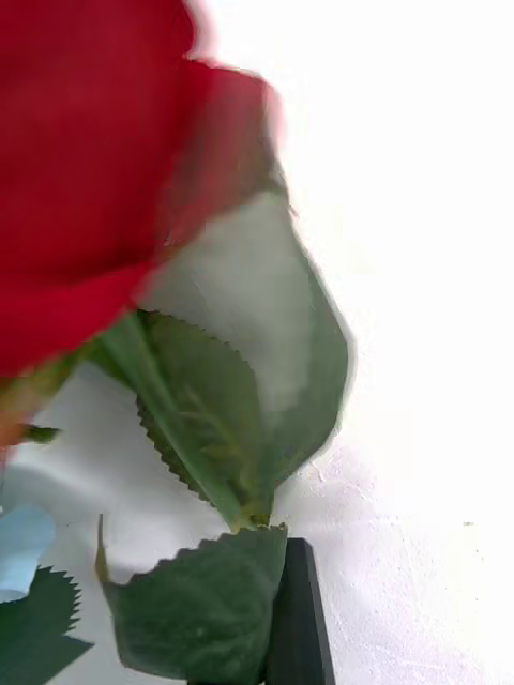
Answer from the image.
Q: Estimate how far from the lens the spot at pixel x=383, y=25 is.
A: 3.8 in
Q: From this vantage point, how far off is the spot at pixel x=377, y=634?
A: 4.1 in
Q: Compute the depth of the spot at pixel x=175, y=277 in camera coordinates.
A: 4.0 in
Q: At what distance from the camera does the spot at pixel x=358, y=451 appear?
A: 4.0 in
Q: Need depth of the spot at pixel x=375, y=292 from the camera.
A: 3.9 in
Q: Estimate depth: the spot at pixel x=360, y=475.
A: 4.0 in
